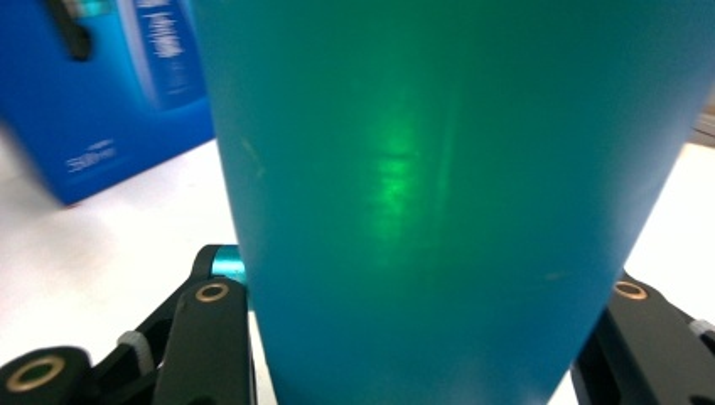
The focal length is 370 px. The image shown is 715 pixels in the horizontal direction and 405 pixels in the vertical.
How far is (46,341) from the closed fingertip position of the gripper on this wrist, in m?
0.214

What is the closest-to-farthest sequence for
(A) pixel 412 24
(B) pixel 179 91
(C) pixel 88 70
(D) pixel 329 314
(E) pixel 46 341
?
(A) pixel 412 24, (D) pixel 329 314, (E) pixel 46 341, (C) pixel 88 70, (B) pixel 179 91

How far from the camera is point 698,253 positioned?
243 mm

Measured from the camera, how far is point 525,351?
0.204 ft

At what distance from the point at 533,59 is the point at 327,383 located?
6.3 centimetres

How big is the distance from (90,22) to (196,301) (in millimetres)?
298

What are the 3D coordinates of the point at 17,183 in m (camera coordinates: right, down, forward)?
(-0.307, -0.017, 0.330)

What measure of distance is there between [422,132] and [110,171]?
354 mm

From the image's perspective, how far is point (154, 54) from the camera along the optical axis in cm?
31.1

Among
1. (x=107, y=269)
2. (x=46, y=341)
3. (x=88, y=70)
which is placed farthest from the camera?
(x=88, y=70)

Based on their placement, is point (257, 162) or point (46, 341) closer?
point (257, 162)

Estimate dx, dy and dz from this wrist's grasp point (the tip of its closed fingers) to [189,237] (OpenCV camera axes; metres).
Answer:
(-0.131, 0.019, 0.155)

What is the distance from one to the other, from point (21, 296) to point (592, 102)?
310mm

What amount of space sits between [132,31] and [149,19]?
17 mm

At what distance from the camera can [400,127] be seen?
0.041 metres

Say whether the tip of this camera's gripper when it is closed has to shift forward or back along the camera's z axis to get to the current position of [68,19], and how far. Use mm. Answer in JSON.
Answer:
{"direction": "forward", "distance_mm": 54}

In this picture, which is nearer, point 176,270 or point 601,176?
point 601,176

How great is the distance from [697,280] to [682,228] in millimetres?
54

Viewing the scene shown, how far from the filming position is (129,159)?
32.7 cm

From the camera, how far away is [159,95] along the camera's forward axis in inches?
12.93

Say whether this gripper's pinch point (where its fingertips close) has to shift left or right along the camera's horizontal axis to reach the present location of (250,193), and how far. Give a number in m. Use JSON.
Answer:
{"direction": "left", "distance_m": 0.024}

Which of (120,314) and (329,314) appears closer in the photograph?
(329,314)

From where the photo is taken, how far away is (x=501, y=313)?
56 mm

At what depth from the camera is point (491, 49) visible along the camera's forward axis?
0.120ft

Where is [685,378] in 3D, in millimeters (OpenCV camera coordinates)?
(51, 28, 57)

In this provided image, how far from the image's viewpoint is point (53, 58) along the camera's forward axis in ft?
0.851

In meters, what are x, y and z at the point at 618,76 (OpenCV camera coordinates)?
(0.028, -0.013, 0.038)
